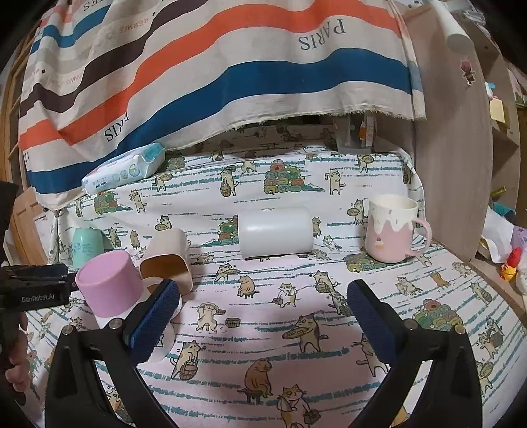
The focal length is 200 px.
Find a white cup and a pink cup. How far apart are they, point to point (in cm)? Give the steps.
White cup: at (275, 232), depth: about 29.4 cm
Pink cup: at (107, 286), depth: about 11.9 cm
Offset across the image: about 14.7 cm
Depth offset = 29.4 - 11.9 = 17.5 cm
Total distance = sqrt(offset across the image^2 + depth offset^2) = sqrt(14.7^2 + 17.5^2) = 22.9 cm
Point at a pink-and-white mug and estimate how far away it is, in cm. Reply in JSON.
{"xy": [392, 230], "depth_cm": 24.3}
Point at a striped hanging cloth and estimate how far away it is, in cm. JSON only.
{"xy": [230, 65], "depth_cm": 25.7}
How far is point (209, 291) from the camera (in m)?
0.261
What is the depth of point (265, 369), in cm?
14.3
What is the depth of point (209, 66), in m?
0.284
